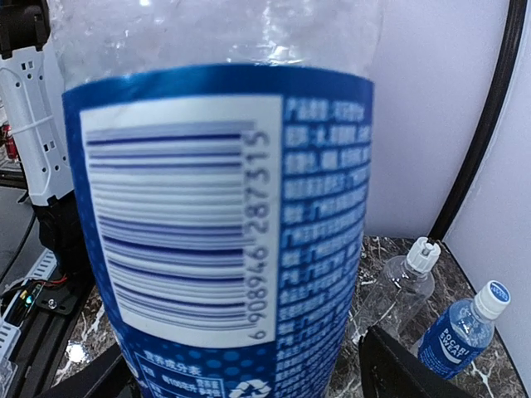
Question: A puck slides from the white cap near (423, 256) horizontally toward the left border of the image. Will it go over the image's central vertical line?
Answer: Yes

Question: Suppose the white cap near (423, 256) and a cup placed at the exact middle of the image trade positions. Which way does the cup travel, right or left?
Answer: Right

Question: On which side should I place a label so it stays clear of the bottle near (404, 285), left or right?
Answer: Left

